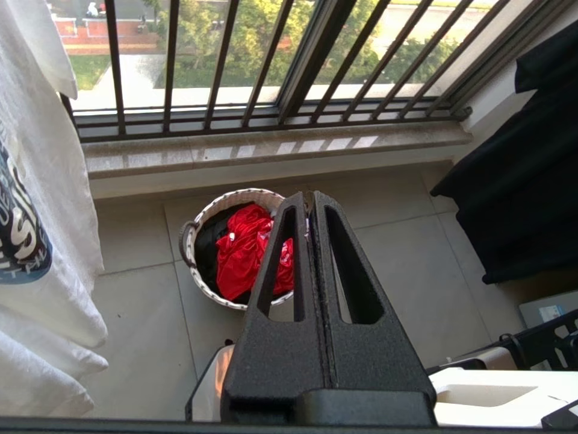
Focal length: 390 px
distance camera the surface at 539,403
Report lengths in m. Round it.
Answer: 0.32 m or so.
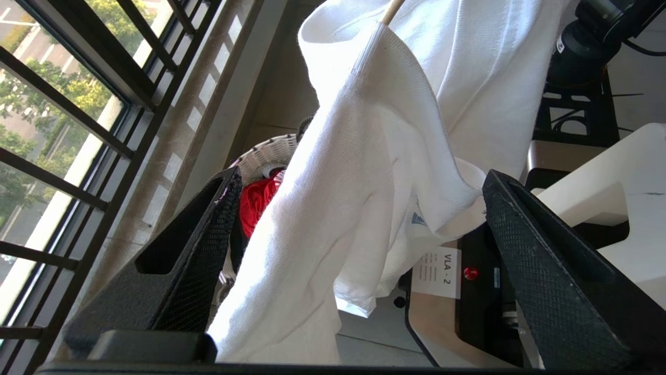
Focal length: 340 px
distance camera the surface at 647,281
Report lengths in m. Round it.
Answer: 0.29 m or so.
